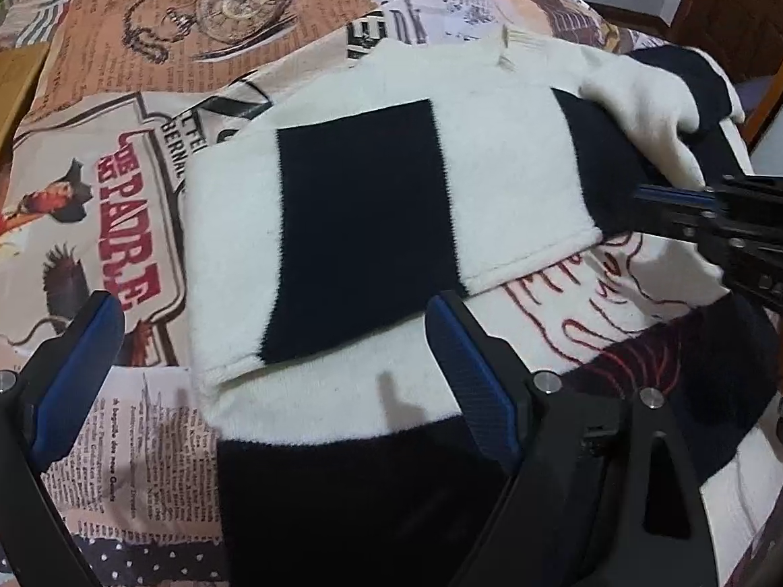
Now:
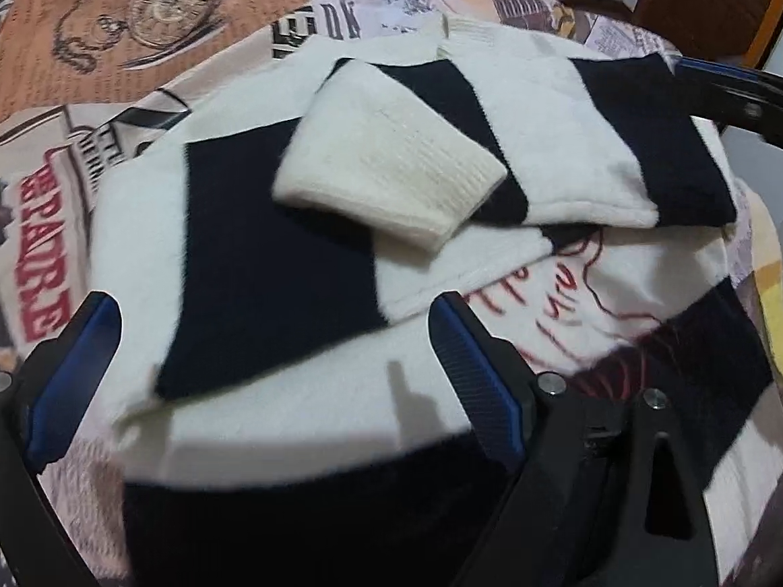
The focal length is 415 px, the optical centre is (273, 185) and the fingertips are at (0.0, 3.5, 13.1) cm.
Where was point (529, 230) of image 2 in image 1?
[585, 220]
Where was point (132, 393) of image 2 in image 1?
[233, 358]
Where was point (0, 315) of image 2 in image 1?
[83, 287]
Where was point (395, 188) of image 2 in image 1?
[474, 177]
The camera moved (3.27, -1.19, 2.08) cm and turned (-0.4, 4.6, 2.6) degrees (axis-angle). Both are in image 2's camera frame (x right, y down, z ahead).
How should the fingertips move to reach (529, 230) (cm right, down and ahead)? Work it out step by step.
Same point in image 1: (585, 220)
Lens distortion: too large to triangulate
Estimated depth ≈ 18.8 cm
Right of the camera ≈ 13.5 cm
Down from the camera ≈ 2.4 cm
Offset = (right, down, depth) − fingertips = (13.5, 2.4, 18.8) − (0.0, 3.5, 13.1) = (13.5, -1.1, 5.7) cm
Between the fingers? no
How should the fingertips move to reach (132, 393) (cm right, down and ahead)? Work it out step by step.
Same point in image 1: (233, 358)
Lens distortion: too large to triangulate
Estimated depth ≈ 15.6 cm
Right of the camera ≈ -6.1 cm
Down from the camera ≈ 9.0 cm
Offset = (right, down, depth) − fingertips = (-6.1, 9.0, 15.6) − (0.0, 3.5, 13.1) = (-6.1, 5.5, 2.5) cm
Between the fingers? no
